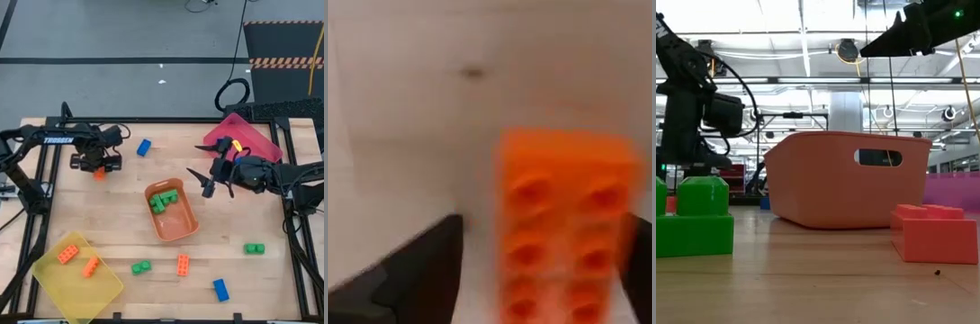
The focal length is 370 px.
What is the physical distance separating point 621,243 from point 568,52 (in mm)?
47

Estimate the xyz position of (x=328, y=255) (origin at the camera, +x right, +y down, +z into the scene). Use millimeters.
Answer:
(-51, 30, 119)

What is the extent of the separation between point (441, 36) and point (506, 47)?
16mm

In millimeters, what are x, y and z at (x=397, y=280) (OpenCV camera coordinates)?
(-17, 21, 67)

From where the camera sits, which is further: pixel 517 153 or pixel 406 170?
pixel 406 170

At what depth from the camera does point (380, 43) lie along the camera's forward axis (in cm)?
9.2

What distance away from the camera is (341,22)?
9.1 centimetres

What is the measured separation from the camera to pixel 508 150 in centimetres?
8.3

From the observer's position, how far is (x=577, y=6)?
8.4 centimetres

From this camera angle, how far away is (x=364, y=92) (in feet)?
0.317

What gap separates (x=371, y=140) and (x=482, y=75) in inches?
1.38

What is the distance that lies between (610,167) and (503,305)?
44 millimetres

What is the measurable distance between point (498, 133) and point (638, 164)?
0.038 meters

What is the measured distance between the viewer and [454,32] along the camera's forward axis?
0.089 metres

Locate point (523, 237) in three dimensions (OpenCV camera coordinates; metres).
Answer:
(0.008, 0.017, 0.085)

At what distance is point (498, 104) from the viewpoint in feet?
0.312

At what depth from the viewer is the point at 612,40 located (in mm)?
87

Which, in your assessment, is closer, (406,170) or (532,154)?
(532,154)

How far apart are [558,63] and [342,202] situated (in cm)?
7.3

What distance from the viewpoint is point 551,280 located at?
0.089m
